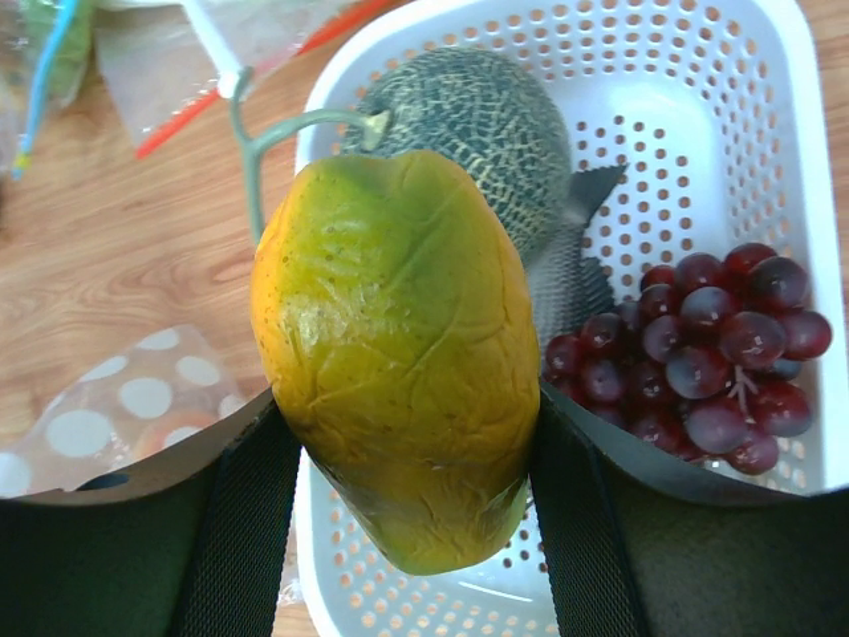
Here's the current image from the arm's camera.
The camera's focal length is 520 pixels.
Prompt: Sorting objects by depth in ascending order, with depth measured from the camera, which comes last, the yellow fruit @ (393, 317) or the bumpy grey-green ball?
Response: the bumpy grey-green ball

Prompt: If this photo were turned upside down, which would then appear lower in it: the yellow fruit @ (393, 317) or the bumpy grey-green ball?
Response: the bumpy grey-green ball

